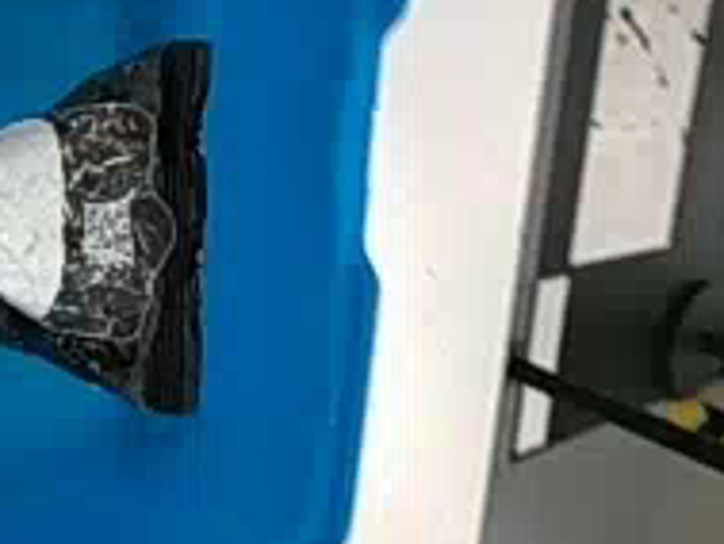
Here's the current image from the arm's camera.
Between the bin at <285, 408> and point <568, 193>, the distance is 161.8 centimeters.
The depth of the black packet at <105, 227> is 16.2 centimeters.
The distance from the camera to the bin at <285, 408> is 30.6 centimeters.
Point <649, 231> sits 210.2 centimeters from the camera.
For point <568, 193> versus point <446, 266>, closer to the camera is point <446, 266>.
